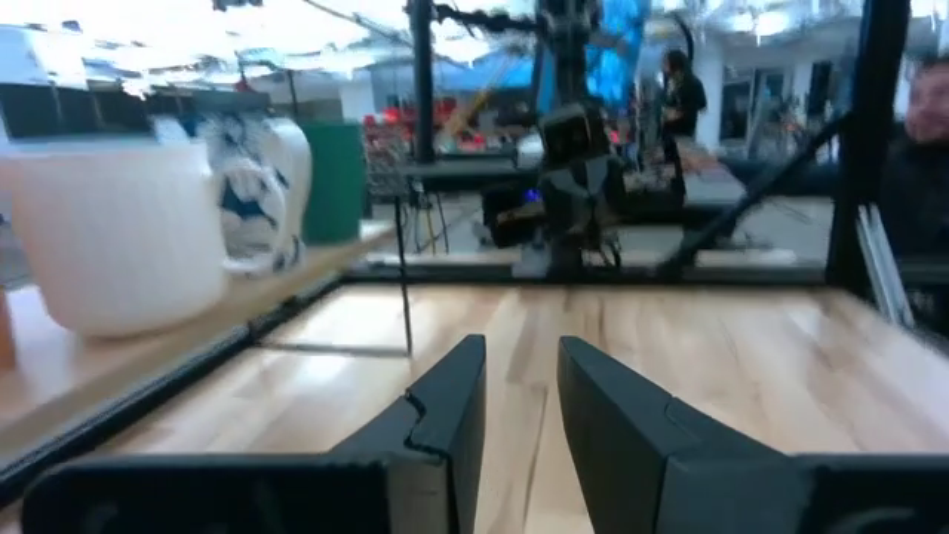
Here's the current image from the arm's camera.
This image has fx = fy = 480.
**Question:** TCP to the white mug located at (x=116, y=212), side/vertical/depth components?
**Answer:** Left by 6.7 inches, then up by 0.3 inches, then forward by 4.3 inches

